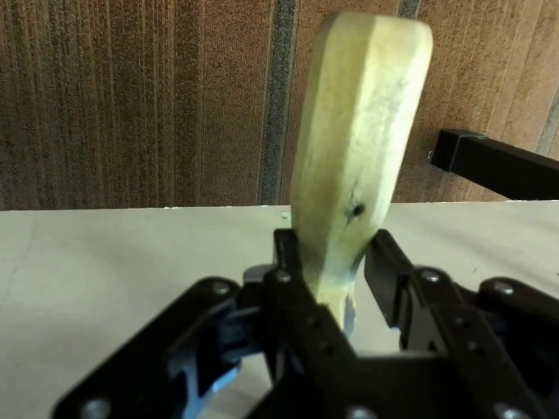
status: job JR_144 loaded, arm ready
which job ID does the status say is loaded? JR_144
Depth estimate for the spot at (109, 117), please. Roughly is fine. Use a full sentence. Measured from the camera, the spot at (109, 117) is 878 mm away.
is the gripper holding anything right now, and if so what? Yes, it's holding a pale yellowish, elongated piece with a small dark spot on it.
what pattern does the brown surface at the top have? It has streaky brown stripes with a few greyish bands running through it.
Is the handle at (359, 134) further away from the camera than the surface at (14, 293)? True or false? False
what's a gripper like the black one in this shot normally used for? It's used for grasping and moving objects.
